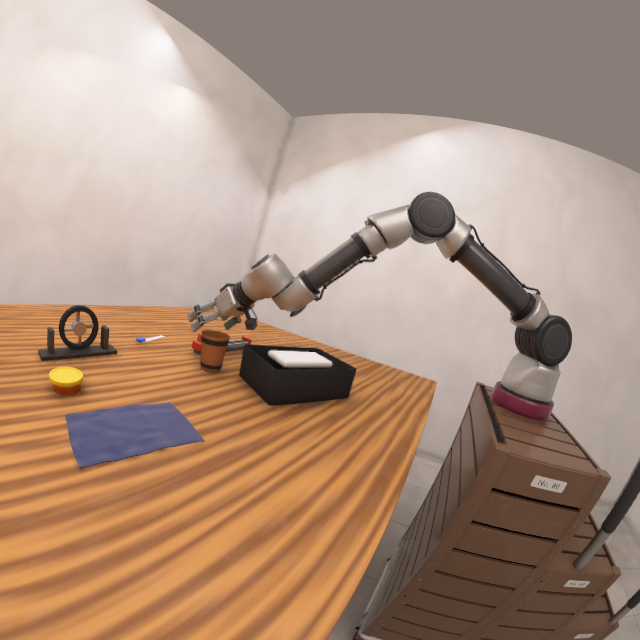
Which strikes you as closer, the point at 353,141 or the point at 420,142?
the point at 420,142

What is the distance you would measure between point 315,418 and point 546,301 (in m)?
1.82

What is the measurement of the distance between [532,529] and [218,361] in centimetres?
80.6

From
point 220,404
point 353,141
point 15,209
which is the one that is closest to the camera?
point 220,404

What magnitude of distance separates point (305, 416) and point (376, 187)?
195.3 cm

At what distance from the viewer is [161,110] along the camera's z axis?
1305 mm

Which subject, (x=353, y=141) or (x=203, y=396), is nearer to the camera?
(x=203, y=396)

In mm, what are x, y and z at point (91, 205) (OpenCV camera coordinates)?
(-1281, -642, 1179)

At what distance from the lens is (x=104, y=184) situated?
3.946ft

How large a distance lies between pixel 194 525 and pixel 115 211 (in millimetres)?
1749

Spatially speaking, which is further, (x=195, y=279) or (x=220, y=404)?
(x=195, y=279)

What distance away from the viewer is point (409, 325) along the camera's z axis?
77.76 inches

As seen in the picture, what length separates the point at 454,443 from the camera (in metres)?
0.80

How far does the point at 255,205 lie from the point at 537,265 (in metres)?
2.31

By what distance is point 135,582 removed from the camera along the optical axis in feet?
0.49

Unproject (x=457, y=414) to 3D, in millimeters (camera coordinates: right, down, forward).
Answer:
(972, 668, 1817)

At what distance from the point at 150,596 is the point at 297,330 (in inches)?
88.22

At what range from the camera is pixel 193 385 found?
0.62 metres

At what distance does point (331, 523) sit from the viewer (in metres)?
0.32

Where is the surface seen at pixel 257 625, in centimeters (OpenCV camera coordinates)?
(-5.6, 27.3, 15.0)

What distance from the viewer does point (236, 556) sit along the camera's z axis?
22.9 centimetres

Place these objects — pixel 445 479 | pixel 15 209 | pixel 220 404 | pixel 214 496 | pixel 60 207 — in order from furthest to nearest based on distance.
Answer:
1. pixel 60 207
2. pixel 15 209
3. pixel 445 479
4. pixel 220 404
5. pixel 214 496

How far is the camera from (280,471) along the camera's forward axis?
408 millimetres
